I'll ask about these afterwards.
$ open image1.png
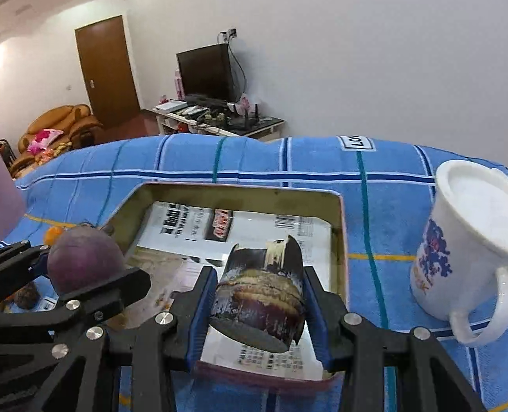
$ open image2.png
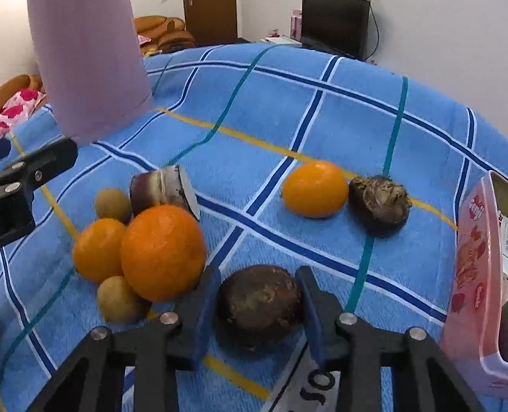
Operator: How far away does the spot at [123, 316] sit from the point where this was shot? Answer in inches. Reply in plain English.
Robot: Roughly 3.8 inches.
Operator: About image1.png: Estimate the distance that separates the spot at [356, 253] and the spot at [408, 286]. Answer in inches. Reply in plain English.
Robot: Looks like 2.3 inches.
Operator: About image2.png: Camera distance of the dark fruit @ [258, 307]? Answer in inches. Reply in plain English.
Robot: Roughly 3.7 inches.
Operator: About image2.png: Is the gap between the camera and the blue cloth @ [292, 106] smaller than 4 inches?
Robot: No
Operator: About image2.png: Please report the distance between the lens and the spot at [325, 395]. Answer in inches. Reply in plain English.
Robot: It's roughly 3.2 inches from the lens.
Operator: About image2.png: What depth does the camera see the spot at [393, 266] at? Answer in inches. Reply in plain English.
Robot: About 5.0 inches from the camera.
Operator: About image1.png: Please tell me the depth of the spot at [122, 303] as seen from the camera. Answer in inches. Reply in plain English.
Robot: It's roughly 3.9 inches from the lens.
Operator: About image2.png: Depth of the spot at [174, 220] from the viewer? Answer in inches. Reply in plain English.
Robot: 4.0 inches.
